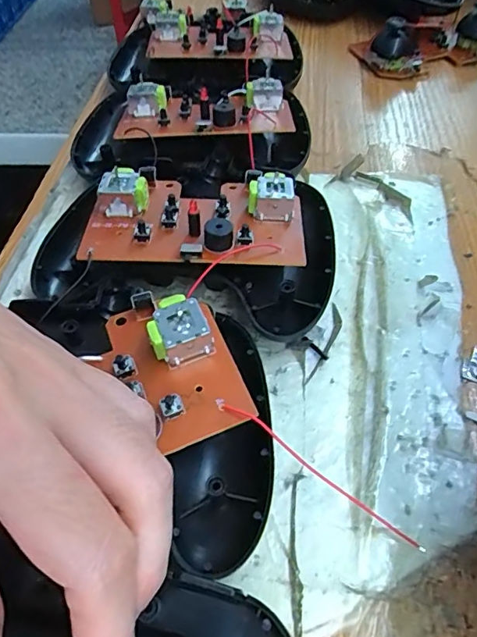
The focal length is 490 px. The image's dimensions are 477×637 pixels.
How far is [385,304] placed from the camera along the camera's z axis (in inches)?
8.11

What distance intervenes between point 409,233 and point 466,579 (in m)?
0.147

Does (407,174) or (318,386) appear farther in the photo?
(407,174)

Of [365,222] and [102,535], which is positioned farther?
[365,222]

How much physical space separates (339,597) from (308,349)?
0.280ft

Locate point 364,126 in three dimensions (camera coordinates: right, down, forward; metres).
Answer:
(0.077, -0.117, 0.291)

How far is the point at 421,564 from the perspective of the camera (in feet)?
0.481

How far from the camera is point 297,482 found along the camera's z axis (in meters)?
0.163

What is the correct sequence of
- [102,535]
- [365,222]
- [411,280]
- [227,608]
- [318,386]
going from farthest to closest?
[365,222]
[411,280]
[318,386]
[227,608]
[102,535]

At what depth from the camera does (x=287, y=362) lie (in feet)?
0.627

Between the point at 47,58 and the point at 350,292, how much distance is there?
2.093 m

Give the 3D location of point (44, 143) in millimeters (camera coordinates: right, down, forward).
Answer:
(-338, -306, 847)

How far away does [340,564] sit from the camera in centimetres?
14.9

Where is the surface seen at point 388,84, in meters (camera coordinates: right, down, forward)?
(0.101, -0.158, 0.323)

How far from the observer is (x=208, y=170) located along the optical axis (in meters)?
0.244

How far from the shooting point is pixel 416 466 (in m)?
0.165

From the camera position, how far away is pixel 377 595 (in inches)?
5.63

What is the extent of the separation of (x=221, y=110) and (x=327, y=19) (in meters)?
0.194

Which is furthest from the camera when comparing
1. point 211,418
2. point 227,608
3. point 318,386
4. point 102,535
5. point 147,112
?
point 147,112

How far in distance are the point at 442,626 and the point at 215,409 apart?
89 millimetres

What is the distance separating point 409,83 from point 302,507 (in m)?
0.289

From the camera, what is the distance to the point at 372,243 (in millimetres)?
227
